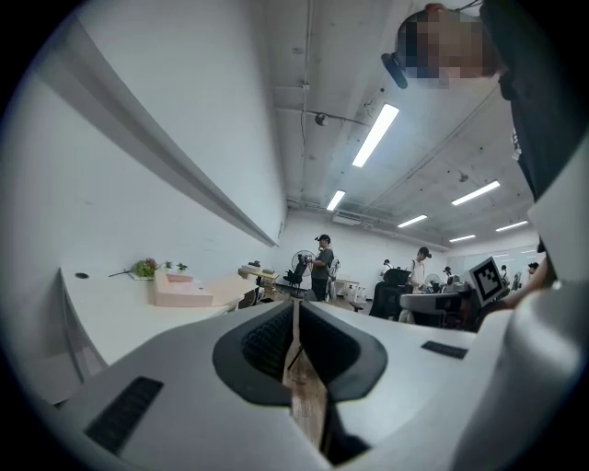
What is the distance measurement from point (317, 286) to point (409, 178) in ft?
10.704

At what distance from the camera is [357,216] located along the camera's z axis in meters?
4.959

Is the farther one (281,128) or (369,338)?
(281,128)

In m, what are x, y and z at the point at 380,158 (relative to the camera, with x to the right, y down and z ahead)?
(1.772, -1.589, 2.488)

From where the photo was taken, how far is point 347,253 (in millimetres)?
5257

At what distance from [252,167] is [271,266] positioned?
150.07 inches

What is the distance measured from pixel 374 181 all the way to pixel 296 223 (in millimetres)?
3155

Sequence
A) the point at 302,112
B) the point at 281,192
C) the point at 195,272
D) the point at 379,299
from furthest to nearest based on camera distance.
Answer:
the point at 281,192
the point at 302,112
the point at 379,299
the point at 195,272

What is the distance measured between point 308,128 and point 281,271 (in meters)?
4.558

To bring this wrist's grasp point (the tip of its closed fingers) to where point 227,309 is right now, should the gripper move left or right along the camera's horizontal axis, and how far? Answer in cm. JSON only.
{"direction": "left", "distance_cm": 35.9}

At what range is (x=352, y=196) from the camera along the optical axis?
14.158 feet

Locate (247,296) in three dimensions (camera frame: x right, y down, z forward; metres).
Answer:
(-0.532, 0.677, 1.354)

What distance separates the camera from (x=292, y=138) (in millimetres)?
2302

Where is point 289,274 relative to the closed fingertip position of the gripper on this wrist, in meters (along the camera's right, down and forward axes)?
(-0.284, 1.428, 4.716)

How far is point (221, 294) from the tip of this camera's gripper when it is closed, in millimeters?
748

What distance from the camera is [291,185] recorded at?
4030 millimetres

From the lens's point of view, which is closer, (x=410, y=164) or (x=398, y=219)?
(x=410, y=164)

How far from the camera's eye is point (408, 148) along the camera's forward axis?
197.7 cm

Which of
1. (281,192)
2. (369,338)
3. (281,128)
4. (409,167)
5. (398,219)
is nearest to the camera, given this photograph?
(369,338)

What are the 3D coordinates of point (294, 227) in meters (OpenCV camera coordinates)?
(-0.087, -0.219, 5.452)

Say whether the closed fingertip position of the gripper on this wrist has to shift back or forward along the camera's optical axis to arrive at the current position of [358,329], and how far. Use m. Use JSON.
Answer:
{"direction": "back", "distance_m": 0.050}

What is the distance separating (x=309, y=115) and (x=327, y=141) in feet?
2.189

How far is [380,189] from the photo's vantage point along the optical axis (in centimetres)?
360.1

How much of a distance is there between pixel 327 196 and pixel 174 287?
15.250 feet

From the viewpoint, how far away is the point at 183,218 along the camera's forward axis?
0.866 m

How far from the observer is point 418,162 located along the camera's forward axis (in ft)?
7.172

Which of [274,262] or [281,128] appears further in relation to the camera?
[274,262]
